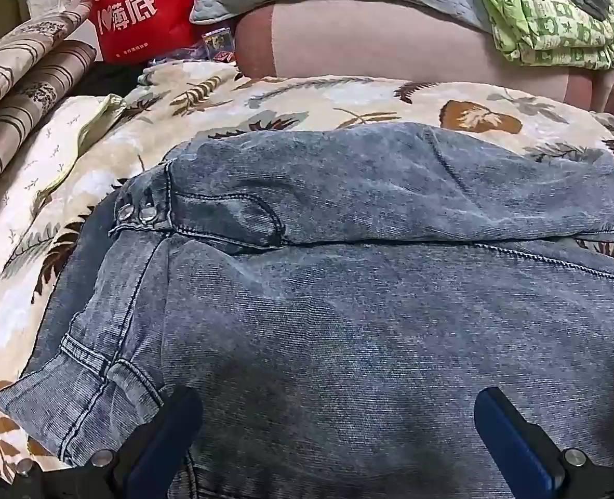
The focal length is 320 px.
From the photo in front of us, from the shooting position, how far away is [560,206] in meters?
0.206

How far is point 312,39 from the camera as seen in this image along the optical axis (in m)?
0.535

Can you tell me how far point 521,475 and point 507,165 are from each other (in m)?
0.251

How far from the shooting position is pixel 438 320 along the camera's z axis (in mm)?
171

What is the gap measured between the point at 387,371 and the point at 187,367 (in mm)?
101

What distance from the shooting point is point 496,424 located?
0.074 metres

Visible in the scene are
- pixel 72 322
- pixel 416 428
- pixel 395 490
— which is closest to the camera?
pixel 395 490

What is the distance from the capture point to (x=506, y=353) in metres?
0.152

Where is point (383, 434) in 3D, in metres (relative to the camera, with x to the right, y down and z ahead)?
(0.035, 0.086, 0.128)

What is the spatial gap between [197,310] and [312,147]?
0.131 meters

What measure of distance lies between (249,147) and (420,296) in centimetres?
15.4

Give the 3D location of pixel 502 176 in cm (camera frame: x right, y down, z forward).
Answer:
(16.3, -6.8, 23.1)

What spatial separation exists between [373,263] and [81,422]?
20.6 centimetres

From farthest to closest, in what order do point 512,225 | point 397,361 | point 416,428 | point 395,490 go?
point 512,225 → point 397,361 → point 416,428 → point 395,490

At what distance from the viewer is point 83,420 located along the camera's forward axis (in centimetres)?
12.7

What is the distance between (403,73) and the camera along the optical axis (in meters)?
0.542

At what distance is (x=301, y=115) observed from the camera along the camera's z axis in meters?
0.391

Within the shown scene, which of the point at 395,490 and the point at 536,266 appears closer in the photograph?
the point at 395,490

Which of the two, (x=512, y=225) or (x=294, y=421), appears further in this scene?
(x=512, y=225)

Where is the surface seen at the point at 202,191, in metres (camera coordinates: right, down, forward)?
(-0.077, -0.044, 0.226)

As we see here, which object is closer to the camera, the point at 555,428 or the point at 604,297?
the point at 555,428

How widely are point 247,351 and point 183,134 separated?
352 mm

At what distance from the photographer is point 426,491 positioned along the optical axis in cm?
10.3
